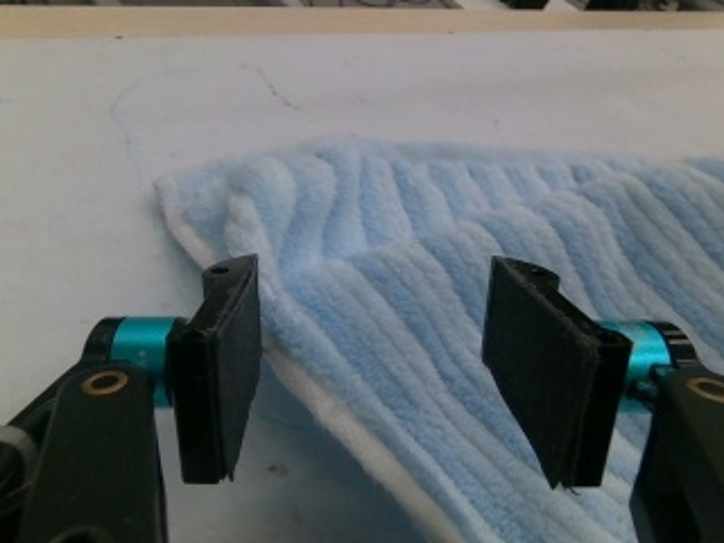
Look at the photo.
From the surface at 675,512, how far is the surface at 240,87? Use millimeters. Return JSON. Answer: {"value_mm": 217}
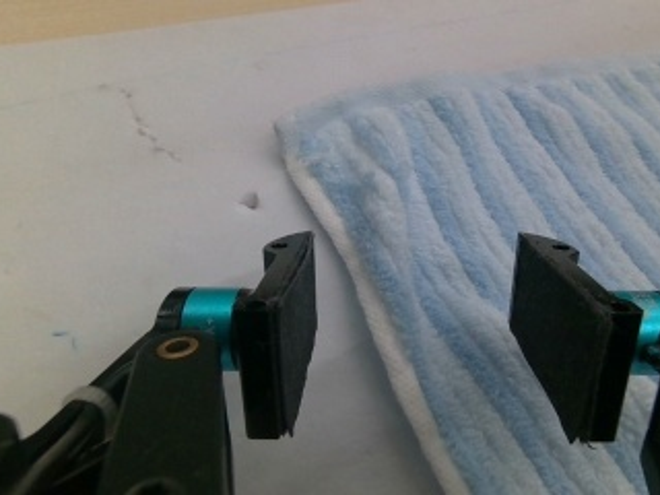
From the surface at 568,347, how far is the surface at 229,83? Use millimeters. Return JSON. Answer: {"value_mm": 143}
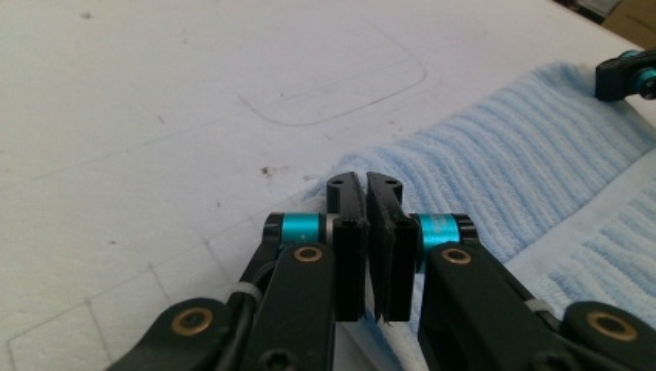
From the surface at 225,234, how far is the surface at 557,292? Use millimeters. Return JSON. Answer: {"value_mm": 140}
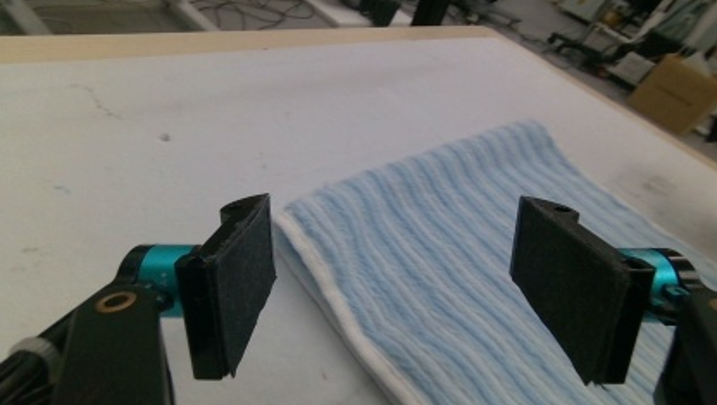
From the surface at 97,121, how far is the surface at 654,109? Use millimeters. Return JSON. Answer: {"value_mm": 3169}
